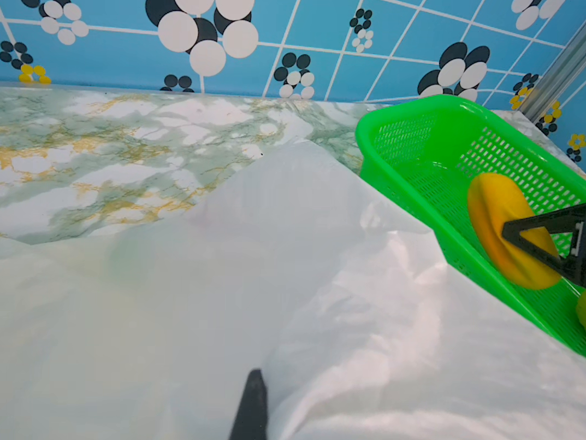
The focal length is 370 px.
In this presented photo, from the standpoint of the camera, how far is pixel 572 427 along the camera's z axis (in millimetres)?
92

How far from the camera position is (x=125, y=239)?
33.3cm

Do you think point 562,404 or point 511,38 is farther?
point 511,38

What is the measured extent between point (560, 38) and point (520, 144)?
376 mm

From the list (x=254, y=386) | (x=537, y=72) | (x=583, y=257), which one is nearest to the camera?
(x=254, y=386)

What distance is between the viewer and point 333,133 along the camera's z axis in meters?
0.566

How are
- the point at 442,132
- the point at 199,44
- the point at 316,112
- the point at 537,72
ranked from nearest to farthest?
1. the point at 199,44
2. the point at 442,132
3. the point at 316,112
4. the point at 537,72

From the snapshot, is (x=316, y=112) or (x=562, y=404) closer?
(x=562, y=404)

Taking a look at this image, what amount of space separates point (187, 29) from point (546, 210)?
539 mm

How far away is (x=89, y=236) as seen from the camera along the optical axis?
13.27 inches

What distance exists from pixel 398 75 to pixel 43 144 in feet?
1.893

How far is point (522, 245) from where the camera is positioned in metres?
0.387

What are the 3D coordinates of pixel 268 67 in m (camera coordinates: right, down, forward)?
(-0.040, -0.232, 0.569)

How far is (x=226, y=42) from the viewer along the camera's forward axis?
516mm

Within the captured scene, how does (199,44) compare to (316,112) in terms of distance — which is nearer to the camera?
(199,44)

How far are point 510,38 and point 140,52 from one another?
2.159 feet

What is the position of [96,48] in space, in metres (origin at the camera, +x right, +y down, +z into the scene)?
(-0.270, -0.221, 0.461)

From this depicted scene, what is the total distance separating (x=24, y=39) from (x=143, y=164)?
22.9cm

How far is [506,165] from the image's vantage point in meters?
0.534

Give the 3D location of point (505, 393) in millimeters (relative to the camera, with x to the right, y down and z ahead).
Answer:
(51, 39, 98)

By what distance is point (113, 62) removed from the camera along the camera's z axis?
483 mm

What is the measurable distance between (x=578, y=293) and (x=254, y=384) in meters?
0.557

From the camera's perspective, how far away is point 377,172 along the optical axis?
404 mm
